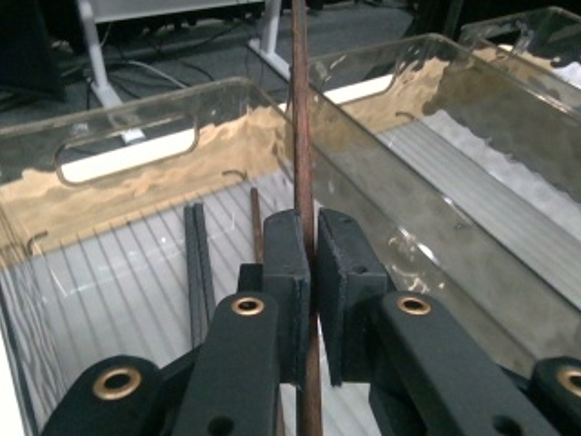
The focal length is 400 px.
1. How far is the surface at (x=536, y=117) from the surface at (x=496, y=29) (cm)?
I'd say 13.9 centimetres.
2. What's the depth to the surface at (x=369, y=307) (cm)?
The camera is 7.7 centimetres from the surface at (x=369, y=307).
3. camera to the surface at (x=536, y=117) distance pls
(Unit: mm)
About 294 millimetres.
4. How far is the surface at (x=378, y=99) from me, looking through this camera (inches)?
I'd say 13.6 inches.
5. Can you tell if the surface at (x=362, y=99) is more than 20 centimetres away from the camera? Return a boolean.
True
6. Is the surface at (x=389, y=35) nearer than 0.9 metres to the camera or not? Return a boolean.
False
